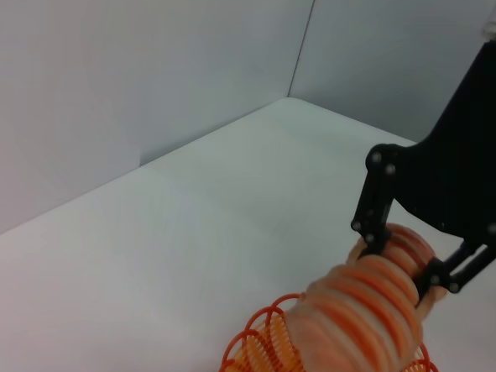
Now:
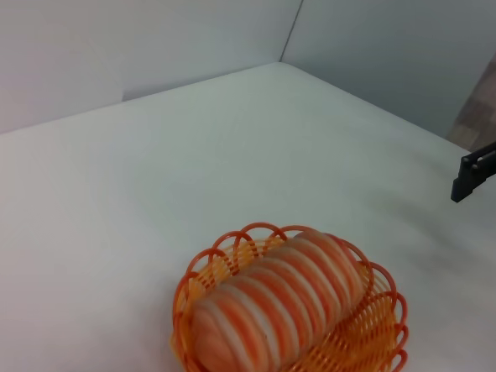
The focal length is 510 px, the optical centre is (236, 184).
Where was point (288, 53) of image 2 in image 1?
[295, 86]
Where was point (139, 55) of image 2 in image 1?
[151, 122]
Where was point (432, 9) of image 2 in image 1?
[434, 32]
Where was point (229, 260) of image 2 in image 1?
[262, 338]
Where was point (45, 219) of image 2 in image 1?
[78, 307]
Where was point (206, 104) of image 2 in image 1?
[219, 156]
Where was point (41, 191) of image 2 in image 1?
[71, 276]
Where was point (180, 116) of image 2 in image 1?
[196, 173]
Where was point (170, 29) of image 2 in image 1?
[178, 92]
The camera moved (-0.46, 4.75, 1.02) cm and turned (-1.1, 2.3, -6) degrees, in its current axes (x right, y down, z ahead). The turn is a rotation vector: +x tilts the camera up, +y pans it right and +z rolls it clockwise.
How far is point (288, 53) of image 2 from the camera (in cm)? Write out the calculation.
In image 1: (295, 86)
Lens distortion: small
With the camera's turn undone = (295, 86) rotated by (1.1, -2.3, 6) degrees = (285, 82)
Parallax in y = 82 - 53 = 29 px
Pixels from centre = 82 - 184 = -102 px
Depth = (focal length × move down - pixels from centre × move ahead) / parallax = (510 × 4.75 - (-102) × 1.02) / 29 = (2422.5 - (-104.04)) / 29 = 2526.54 / 29 = 87.1 cm
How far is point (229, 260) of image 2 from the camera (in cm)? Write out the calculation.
In image 1: (262, 338)
Lens distortion: small
With the camera's turn undone = (262, 338) rotated by (1.1, -2.3, 6) degrees = (226, 328)
Parallax in y = 328 - 260 = 68 px
Pixels from centre = 328 - 184 = 144 px
Depth = (focal length × move down - pixels from centre × move ahead) / parallax = (510 × 4.75 - 144 × 1.02) / 68 = (2422.5 - 146.88) / 68 = 2275.62 / 68 = 33.5 cm
